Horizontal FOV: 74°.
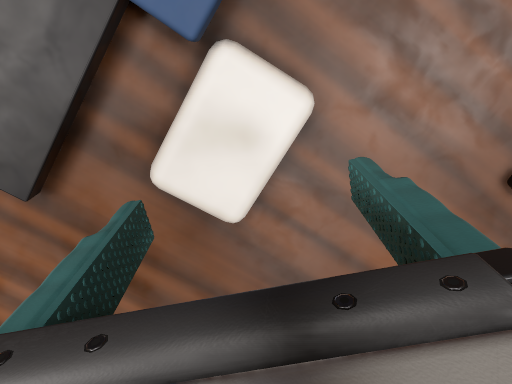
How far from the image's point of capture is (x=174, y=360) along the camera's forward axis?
6.1cm

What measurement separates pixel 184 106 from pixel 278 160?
0.083 meters

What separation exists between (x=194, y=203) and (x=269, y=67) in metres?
0.121

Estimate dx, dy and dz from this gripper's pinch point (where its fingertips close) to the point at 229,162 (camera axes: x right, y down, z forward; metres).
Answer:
(-0.016, -0.027, 0.080)

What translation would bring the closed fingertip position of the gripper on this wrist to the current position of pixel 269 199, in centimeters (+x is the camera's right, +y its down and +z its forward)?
(1.7, 0.2, 12.6)

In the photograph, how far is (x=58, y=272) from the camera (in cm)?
12.4

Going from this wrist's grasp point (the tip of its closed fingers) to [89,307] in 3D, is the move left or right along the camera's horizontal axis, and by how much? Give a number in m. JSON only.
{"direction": "left", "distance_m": 0.054}

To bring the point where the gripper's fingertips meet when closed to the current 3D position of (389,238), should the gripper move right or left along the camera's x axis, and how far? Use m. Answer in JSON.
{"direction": "right", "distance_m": 0.055}

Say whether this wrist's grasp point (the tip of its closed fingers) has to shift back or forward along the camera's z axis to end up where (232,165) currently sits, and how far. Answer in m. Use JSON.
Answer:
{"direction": "forward", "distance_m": 0.081}

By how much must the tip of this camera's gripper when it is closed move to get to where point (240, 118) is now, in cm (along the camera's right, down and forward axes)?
(-0.7, -5.9, 6.8)

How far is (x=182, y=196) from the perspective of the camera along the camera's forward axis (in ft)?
0.910

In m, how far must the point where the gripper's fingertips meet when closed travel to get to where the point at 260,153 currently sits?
0.086

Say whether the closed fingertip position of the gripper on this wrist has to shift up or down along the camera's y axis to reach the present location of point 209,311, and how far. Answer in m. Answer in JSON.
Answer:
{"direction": "down", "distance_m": 0.021}

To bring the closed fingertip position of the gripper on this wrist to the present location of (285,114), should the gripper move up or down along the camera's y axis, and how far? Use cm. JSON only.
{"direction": "up", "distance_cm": 6.2}

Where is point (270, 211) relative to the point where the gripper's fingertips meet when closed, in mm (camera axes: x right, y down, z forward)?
(18, 14, 131)

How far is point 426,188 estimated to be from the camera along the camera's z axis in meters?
0.313

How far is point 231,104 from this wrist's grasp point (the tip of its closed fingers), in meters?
0.094

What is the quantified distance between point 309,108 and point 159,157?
0.121 meters

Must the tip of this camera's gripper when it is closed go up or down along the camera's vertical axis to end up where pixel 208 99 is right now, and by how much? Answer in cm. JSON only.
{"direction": "up", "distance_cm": 7.1}

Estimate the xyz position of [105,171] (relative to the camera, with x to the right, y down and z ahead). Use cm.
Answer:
(-13.0, -1.8, 29.6)
